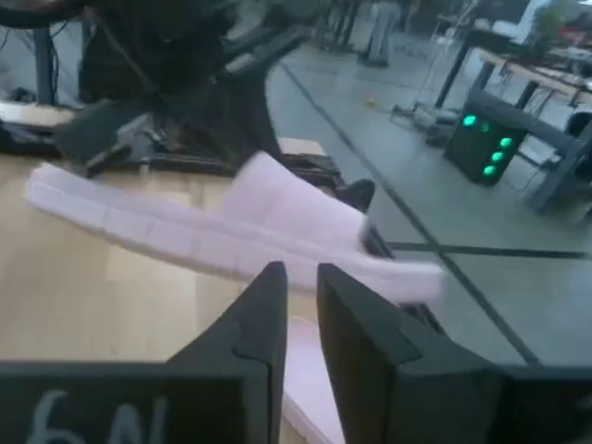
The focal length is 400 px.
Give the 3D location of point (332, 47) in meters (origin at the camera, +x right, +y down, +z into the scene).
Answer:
(0.464, -2.286, 5.319)

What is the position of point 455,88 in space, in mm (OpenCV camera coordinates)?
(1637, -1383, 4298)

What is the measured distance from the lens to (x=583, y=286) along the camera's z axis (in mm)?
2506

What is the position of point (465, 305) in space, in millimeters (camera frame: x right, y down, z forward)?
(832, 412, 2060)

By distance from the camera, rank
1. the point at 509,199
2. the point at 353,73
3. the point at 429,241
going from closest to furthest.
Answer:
the point at 429,241 → the point at 509,199 → the point at 353,73

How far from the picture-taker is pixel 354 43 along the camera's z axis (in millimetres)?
5193

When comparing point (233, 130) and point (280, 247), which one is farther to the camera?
point (233, 130)

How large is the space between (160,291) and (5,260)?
0.531ft

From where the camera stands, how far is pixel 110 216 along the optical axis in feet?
0.65

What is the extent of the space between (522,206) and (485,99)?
3.327 feet

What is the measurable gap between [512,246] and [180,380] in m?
3.02

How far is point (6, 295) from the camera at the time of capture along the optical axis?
0.35 meters

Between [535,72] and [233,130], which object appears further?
[535,72]

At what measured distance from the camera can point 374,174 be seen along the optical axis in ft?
10.30

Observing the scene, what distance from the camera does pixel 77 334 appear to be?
1.117 feet

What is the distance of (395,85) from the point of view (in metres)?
5.13

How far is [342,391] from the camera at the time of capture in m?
0.08

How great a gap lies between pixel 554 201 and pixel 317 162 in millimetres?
3452

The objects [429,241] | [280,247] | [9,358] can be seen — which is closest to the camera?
[280,247]

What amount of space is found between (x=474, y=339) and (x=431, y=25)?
4.04 m

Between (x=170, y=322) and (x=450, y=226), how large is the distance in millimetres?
2603

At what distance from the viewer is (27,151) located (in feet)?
1.78

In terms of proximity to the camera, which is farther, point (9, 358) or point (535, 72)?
point (535, 72)
